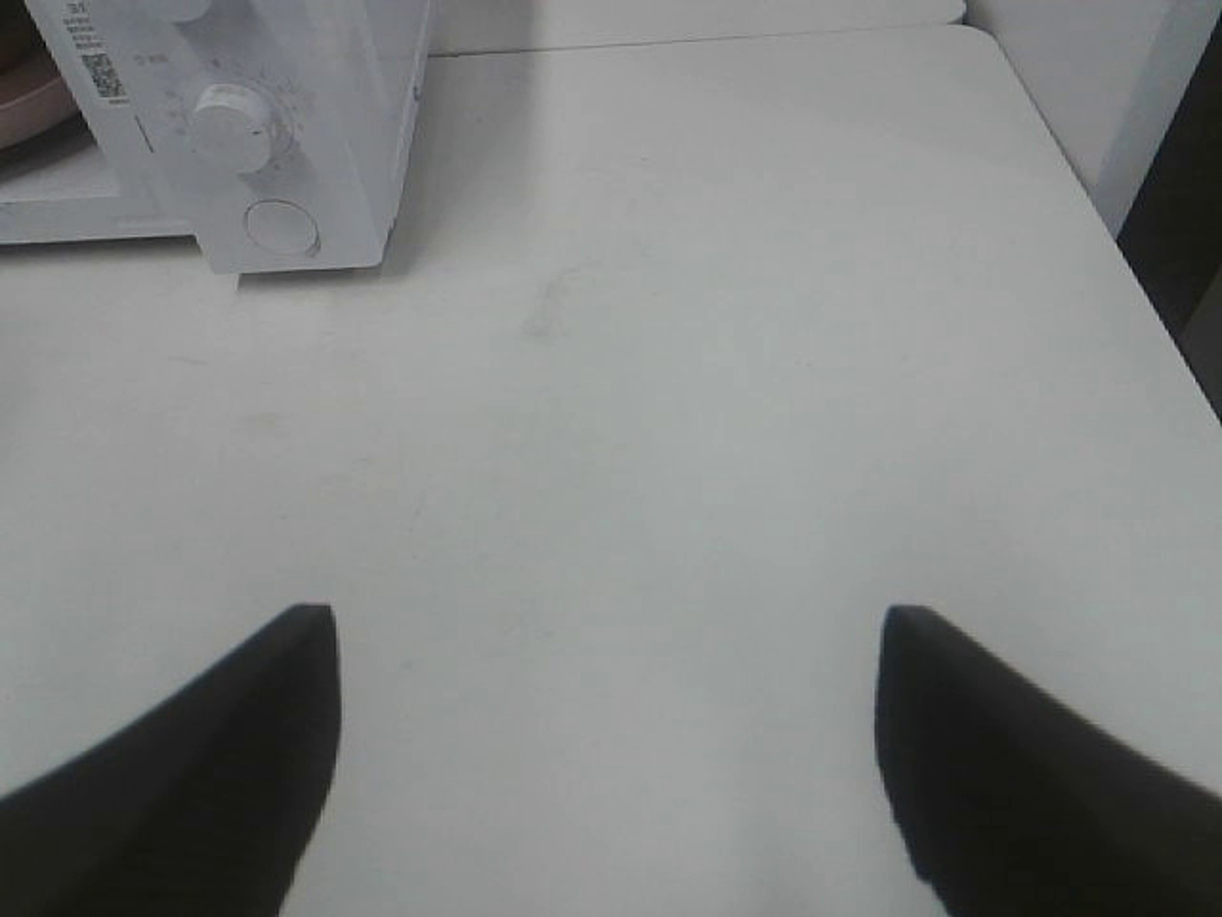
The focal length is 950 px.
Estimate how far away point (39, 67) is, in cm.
57.8
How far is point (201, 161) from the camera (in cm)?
46.4
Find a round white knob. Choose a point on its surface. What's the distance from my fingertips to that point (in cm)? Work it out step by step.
Where the fingertips would meet: at (614, 670), depth ≈ 12.0 cm
Round white knob: at (239, 132), depth ≈ 43.4 cm
Forward = object depth - fingertip depth = 43.4 - 12.0 = 31.4 cm
Right of the fingertips ≈ -16.8 cm
Down from the fingertips ≈ -16.2 cm
Distance = sqrt(forward^2 + right^2 + down^2) = sqrt(31.4^2 + (-16.8)^2 + (-16.2)^2) = 39.1 cm
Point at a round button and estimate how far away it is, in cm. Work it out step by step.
Location: (281, 228)
Opposite edges: (247, 228), (317, 228)
Span in pixels = 317 - 247 = 70 px
Physical span ≈ 3.6 cm
Depth = focal length * physical span / span in pixels = 950 * 3.6 / 70 = 48.9 cm
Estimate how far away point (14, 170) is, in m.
0.546
